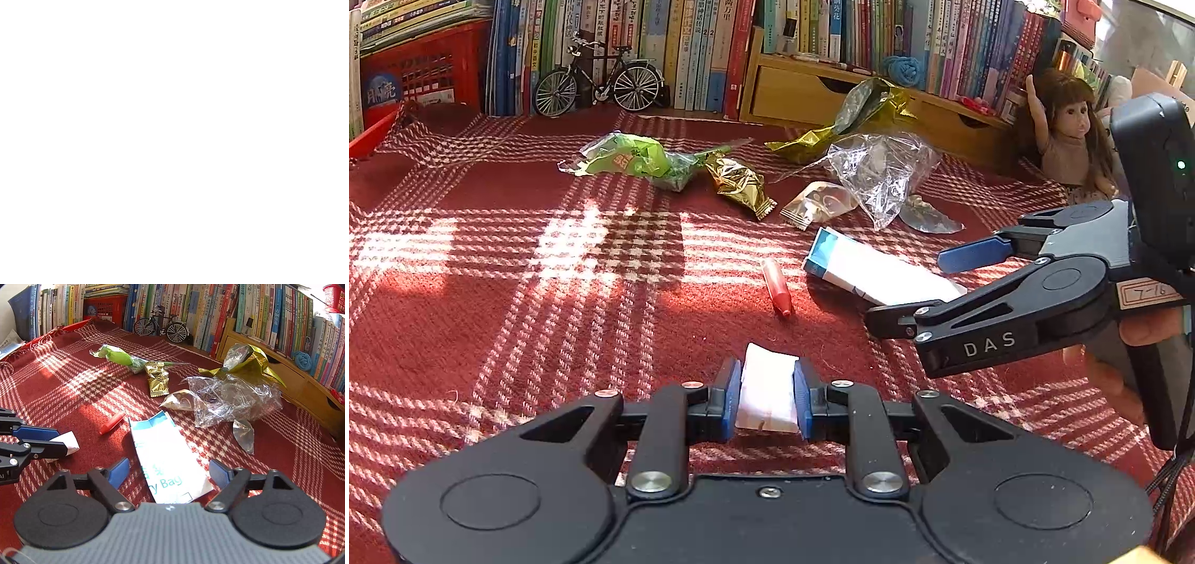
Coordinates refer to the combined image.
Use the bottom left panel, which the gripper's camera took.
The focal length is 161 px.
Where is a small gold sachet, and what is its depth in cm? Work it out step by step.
Pixel: (157, 378)
Edge pixels: (147, 380), (168, 376)
Size in pixels = √((168 − 147)² + (380 − 376)²) = 21 px
Actual size ≈ 3.6 cm
Depth = focal length × actual size / size in pixels = 161 × 3.6 / 21 = 27.6 cm
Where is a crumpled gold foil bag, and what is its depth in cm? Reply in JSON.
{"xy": [248, 359], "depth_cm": 20.1}
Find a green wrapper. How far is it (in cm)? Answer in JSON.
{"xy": [116, 356], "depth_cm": 24.2}
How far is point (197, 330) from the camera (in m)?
0.437
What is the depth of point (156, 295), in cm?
40.5
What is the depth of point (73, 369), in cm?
28.0
